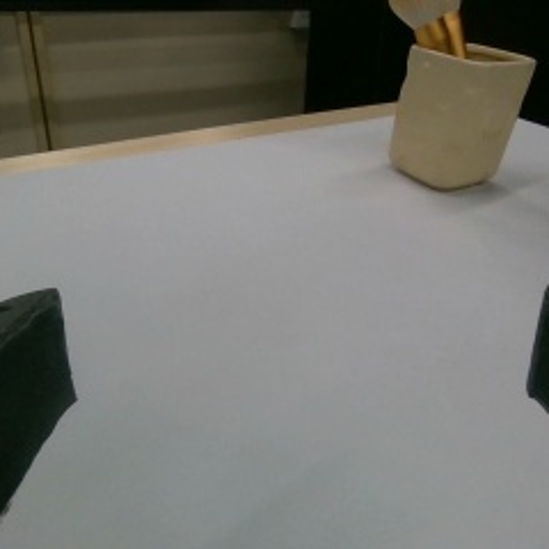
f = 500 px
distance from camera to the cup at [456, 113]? 16 in.
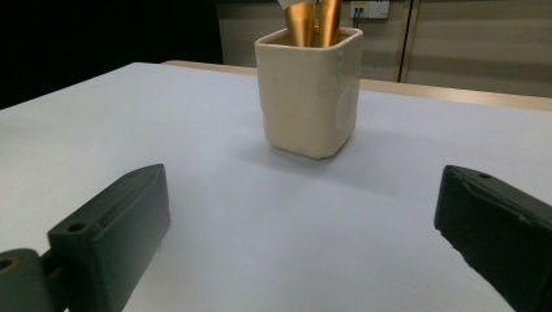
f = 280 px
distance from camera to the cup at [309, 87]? 9 in.
